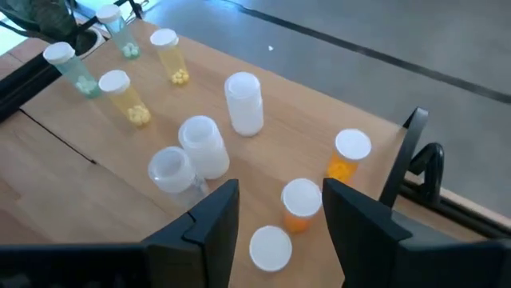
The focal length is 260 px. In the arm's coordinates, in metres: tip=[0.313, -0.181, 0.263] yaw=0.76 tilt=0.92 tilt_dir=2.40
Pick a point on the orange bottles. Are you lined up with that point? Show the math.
Orange bottles: pixel (299, 203)
Going straight down, the gripper lands at: (285, 237)
Offset right in the picture ≈ 0.010 m
Offset up in the picture ≈ 0.016 m
Picture right, in the arm's axes = (cos(yaw), sin(yaw)) = (cos(0.76), sin(0.76)) = (0.725, 0.689)
Picture up, in the arm's axes = (-sin(yaw), cos(yaw)) = (-0.689, 0.725)
Move = offset right × picture right + offset up × picture up = 0.010 × (0.725, 0.689) + 0.016 × (-0.689, 0.725) = (-0.004, 0.018) m
Goal = tip + move = (0.313, -0.181) + (-0.004, 0.018) = (0.309, -0.163) m
Distance to move = √((-0.004)² + 0.018²) = 0.018 m
Lined up (within 0.02 m)? 0.018 < 0.02, so yes
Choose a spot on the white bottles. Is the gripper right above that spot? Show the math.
White bottles: pixel (203, 144)
Going straight down, the gripper lands at: (285, 237)
Offset right in the picture ≈ -0.061 m
Offset up in the picture ≈ 0.065 m
Picture right, in the arm's axes = (cos(yaw), sin(yaw)) = (cos(0.76), sin(0.76)) = (0.725, 0.689)
Picture up, in the arm's axes = (-sin(yaw), cos(yaw)) = (-0.689, 0.725)
Move = offset right × picture right + offset up × picture up = -0.061 × (0.725, 0.689) + 0.065 × (-0.689, 0.725) = (-0.089, 0.005) m
Goal = tip + move = (0.313, -0.181) + (-0.089, 0.005) = (0.224, -0.176) m
Distance to move = √((-0.089)² + 0.005²) = 0.089 m
Lined up (within 0.02 m)? 0.089 ≥ 0.02, so no
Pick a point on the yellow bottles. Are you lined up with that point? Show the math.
Yellow bottles: pixel (127, 95)
Going straight down, the gripper lands at: (285, 237)
Offset right in the picture ≈ -0.145 m
Offset up in the picture ≈ 0.126 m
Picture right, in the arm's axes = (cos(yaw), sin(yaw)) = (cos(0.76), sin(0.76)) = (0.725, 0.689)
Picture up, in the arm's axes = (-sin(yaw), cos(yaw)) = (-0.689, 0.725)
Move = offset right × picture right + offset up × picture up = -0.145 × (0.725, 0.689) + 0.126 × (-0.689, 0.725) = (-0.192, -0.009) m
Goal = tip + move = (0.313, -0.181) + (-0.192, -0.009) = (0.121, -0.190) m
Distance to move = √((-0.192)² + (-0.009)²) = 0.192 m
Lined up (within 0.02 m)? 0.192 ≥ 0.02, so no
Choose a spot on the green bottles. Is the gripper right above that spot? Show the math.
Green bottles: pixel (68, 68)
Going straight down, the gripper lands at: (285, 237)
Offset right in the picture ≈ -0.224 m
Offset up in the picture ≈ 0.170 m
Picture right, in the arm's axes = (cos(yaw), sin(yaw)) = (cos(0.76), sin(0.76)) = (0.725, 0.689)
Picture up, in the arm's axes = (-sin(yaw), cos(yaw)) = (-0.689, 0.725)
Move = offset right × picture right + offset up × picture up = -0.224 × (0.725, 0.689) + 0.170 × (-0.689, 0.725) = (-0.280, -0.031) m
Goal = tip + move = (0.313, -0.181) + (-0.280, -0.031) = (0.033, -0.212) m
Distance to move = √((-0.280)² + (-0.031)²) = 0.282 m
Lined up (within 0.02 m)? 0.282 ≥ 0.02, so no
